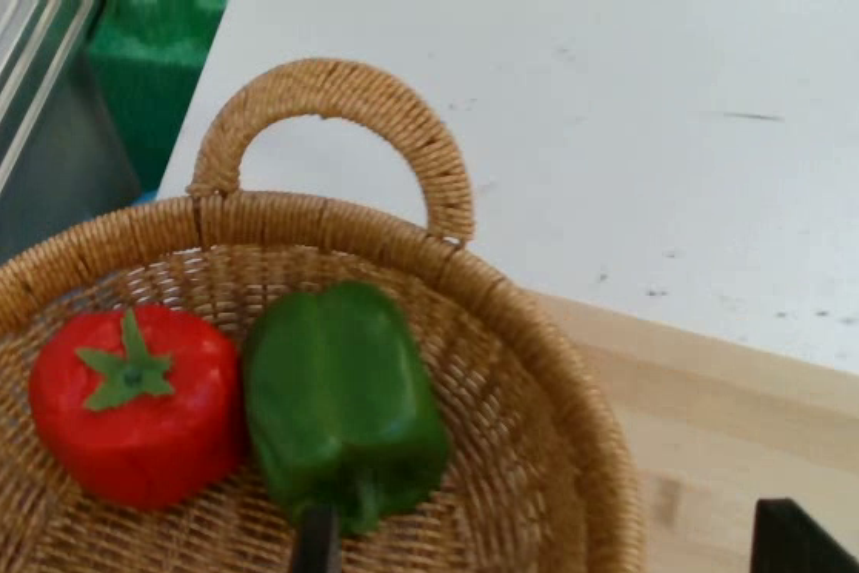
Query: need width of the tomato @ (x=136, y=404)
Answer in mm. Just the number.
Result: 72
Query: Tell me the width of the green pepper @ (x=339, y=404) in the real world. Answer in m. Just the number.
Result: 0.065
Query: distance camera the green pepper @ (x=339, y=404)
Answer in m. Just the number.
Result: 0.311
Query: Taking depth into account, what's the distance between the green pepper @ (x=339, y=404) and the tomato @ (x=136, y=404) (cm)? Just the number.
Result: 7.0
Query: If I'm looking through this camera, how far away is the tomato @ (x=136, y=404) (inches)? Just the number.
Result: 12.6
